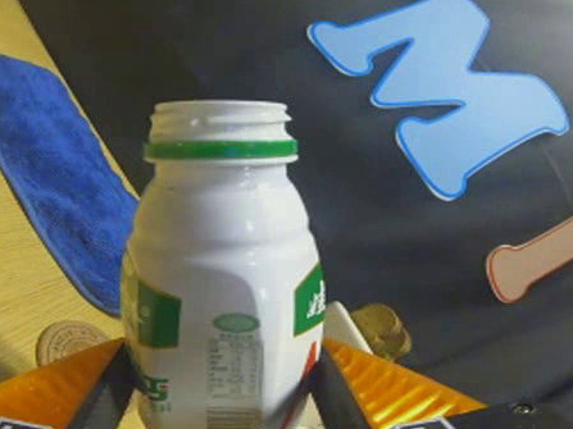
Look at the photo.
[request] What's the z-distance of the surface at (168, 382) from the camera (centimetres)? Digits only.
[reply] 10.1
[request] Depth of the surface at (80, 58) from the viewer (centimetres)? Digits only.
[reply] 48.9
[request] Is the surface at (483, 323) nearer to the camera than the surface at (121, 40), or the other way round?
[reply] surface at (121, 40)
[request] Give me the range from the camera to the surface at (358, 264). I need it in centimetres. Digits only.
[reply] 54.9
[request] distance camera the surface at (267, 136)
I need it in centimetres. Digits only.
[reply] 9.9
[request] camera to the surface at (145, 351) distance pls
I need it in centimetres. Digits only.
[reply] 10.1
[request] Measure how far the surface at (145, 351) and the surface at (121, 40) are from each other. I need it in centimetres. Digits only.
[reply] 55.8
